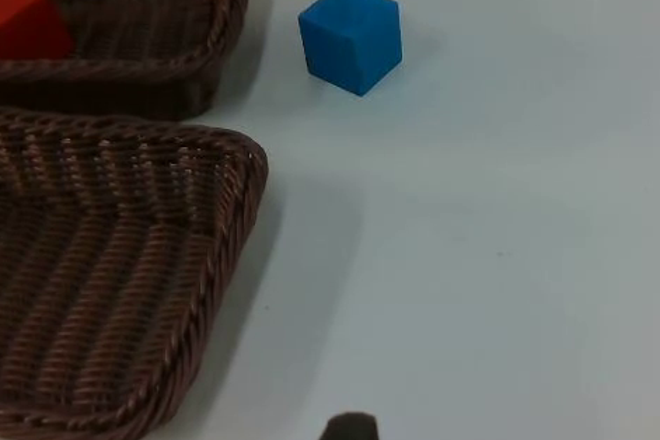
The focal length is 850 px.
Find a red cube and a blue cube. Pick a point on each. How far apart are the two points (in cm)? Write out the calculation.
Red cube: pixel (17, 24), depth ~ 56.1 cm
Blue cube: pixel (351, 32), depth ~ 55.4 cm
Gap across the image ~ 21.7 cm
Depth gap = 56.1 - 55.4 = 0.7 cm
Distance = sqrt(gap across the image**2 + depth gap**2) = sqrt(21.7**2 + 0.7**2) = 21.7 cm
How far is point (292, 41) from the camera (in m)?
0.633
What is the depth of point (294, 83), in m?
0.600
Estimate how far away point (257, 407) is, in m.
0.435
